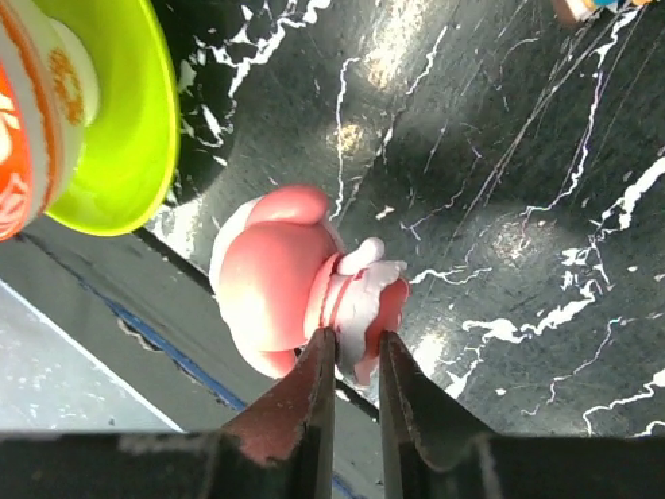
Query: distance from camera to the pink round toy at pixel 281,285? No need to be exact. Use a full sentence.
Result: The distance between the lens and the pink round toy at pixel 281,285 is 141 millimetres.
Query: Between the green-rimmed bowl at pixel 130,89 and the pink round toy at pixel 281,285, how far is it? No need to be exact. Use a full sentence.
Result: A straight line from the pink round toy at pixel 281,285 to the green-rimmed bowl at pixel 130,89 would be 141 millimetres long.
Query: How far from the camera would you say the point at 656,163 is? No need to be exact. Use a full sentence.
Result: From the viewpoint of this photo, the point at 656,163 is 147 millimetres away.
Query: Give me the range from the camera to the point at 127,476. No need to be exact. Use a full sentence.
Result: The picture puts the point at 127,476 at a depth of 33 millimetres.
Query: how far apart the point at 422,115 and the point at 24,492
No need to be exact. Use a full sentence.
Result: The real-world distance between the point at 422,115 and the point at 24,492 is approximately 164 millimetres.
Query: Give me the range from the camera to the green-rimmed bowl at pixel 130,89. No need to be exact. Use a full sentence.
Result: From the lens, the green-rimmed bowl at pixel 130,89 is about 233 millimetres away.
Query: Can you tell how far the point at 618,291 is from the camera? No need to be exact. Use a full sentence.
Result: The distance from the camera to the point at 618,291 comes out to 168 millimetres.
